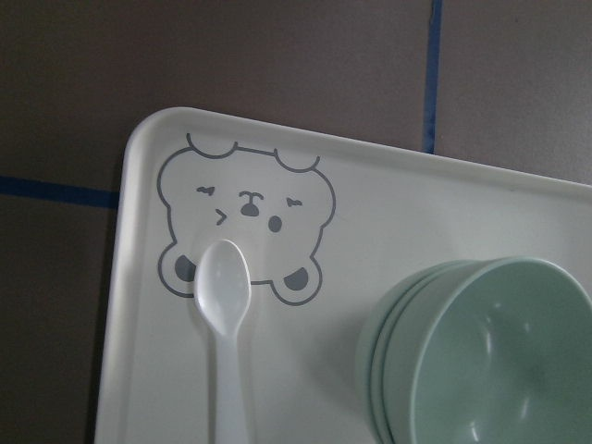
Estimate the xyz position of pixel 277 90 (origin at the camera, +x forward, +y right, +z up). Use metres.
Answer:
(0.284, -0.012, 0.089)

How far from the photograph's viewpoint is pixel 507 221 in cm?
32.6

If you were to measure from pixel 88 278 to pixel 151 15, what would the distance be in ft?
0.53

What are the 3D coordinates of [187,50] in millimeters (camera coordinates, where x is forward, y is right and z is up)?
(269, -68, 109)

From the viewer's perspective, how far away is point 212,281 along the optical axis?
0.834 feet

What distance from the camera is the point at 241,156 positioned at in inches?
10.73

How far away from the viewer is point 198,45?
27.1cm

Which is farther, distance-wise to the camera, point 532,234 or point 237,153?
point 532,234

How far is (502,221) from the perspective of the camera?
0.33m

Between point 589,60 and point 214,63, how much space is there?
0.32m

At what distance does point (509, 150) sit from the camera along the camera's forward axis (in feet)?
1.09

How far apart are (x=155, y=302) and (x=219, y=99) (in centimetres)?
13.1

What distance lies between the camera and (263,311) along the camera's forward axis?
10.62 inches

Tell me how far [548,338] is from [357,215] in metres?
0.14

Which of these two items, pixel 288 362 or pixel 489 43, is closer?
pixel 288 362

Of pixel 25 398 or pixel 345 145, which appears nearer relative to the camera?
pixel 25 398

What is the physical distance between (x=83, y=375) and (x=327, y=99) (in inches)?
8.90

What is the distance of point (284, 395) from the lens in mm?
270

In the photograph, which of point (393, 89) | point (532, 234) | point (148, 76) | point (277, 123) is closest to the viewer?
point (148, 76)

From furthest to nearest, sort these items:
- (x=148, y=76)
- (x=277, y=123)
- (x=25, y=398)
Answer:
(x=277, y=123)
(x=148, y=76)
(x=25, y=398)

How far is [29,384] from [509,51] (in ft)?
1.31

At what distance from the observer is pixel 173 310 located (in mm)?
255

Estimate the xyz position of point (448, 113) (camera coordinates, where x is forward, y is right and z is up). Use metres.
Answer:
(0.319, 0.112, 0.083)
